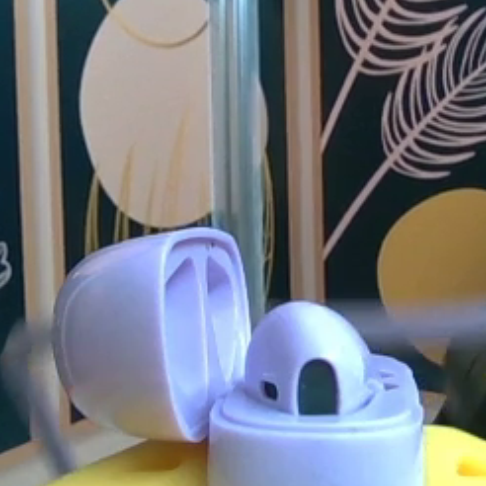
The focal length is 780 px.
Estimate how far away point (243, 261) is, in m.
0.876
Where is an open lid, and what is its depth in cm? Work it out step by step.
Pixel: (145, 338)
Edge pixels: (140, 238), (165, 440)
Apparent size = √((165 − 140)² + (440 − 238)²) = 204 px
Physical size ≈ 2.0 cm
Distance = focal length × physical size / apparent size = 780 × 2.0 / 204 = 7.6 cm
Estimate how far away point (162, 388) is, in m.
0.074
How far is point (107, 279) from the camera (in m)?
0.078
